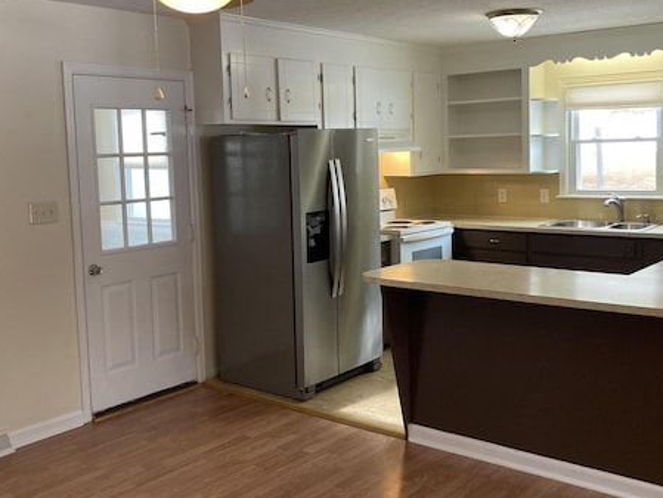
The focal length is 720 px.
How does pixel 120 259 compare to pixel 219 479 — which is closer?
pixel 219 479

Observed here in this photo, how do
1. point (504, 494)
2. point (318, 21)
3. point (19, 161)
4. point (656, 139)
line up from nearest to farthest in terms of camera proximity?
point (504, 494)
point (19, 161)
point (318, 21)
point (656, 139)

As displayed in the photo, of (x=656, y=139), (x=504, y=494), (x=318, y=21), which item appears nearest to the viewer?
(x=504, y=494)

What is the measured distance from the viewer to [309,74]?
4.73 m

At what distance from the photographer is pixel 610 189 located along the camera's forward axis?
5.53m

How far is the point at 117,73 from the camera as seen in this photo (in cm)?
414

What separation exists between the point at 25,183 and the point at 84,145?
0.40 m

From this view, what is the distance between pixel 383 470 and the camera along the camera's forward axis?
11.1 ft

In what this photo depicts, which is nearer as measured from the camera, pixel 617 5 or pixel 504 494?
pixel 504 494

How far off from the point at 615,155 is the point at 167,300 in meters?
3.49

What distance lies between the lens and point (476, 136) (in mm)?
5917

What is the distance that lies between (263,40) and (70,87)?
3.87 ft

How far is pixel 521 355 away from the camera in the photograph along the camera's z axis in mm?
3223

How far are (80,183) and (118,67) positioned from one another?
0.71 meters

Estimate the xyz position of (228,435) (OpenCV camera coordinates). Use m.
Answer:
(-0.55, 0.98, 3.91)

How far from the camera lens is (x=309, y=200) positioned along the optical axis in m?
4.28

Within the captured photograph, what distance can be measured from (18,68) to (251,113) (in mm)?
1314

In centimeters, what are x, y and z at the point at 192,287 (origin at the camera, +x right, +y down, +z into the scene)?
(-89, 24, 468)

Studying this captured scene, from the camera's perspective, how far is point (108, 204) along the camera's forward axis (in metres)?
4.19

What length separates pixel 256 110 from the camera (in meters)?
4.42

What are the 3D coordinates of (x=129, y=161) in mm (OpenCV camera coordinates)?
(-1189, -514, 4276)

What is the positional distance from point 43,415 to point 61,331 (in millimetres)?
452

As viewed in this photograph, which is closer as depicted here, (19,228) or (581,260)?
(19,228)
